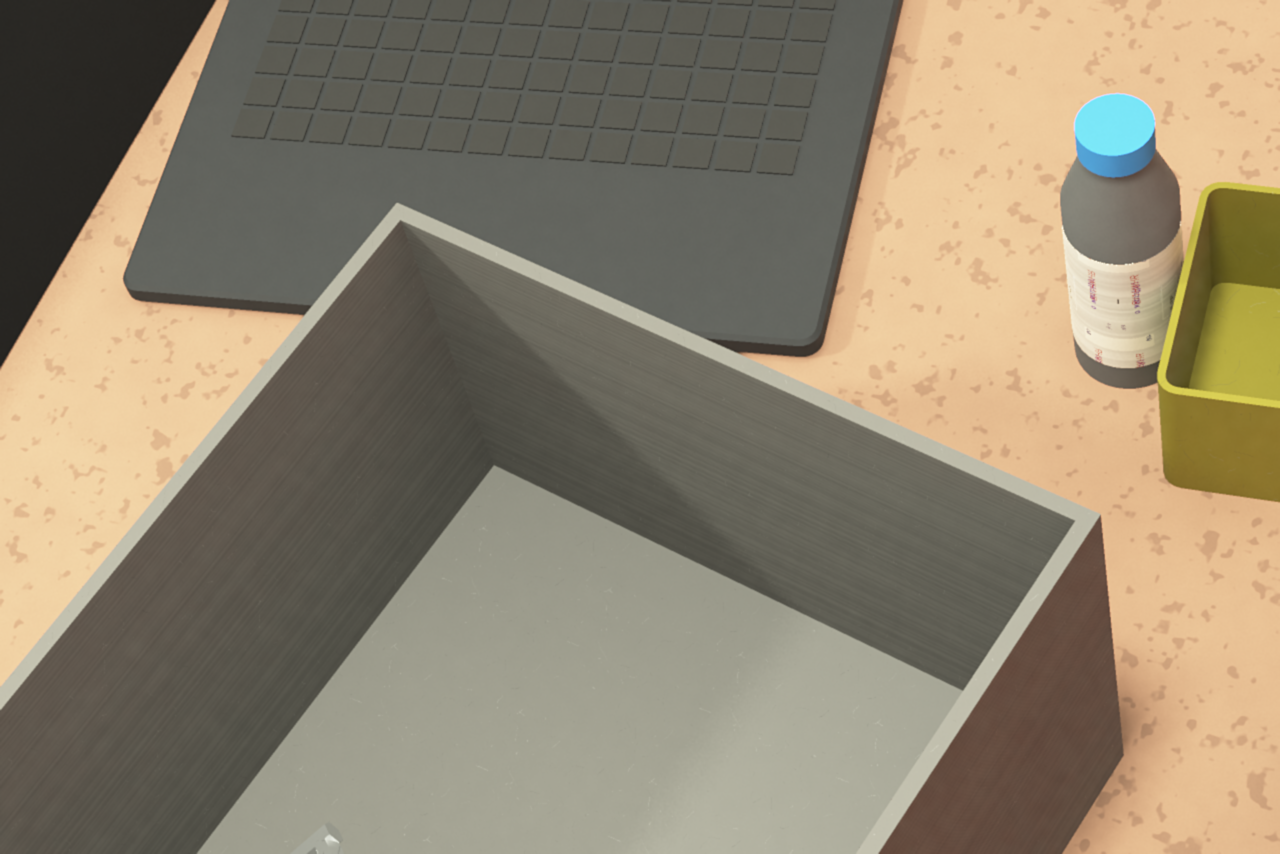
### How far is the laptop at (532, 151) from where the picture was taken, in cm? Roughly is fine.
137 cm.

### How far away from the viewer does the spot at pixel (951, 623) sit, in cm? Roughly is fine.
115 cm.

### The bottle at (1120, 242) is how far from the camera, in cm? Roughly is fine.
118 cm.

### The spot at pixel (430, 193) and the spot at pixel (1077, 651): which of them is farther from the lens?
The spot at pixel (430, 193).

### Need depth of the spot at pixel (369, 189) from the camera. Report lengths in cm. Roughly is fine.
138 cm.

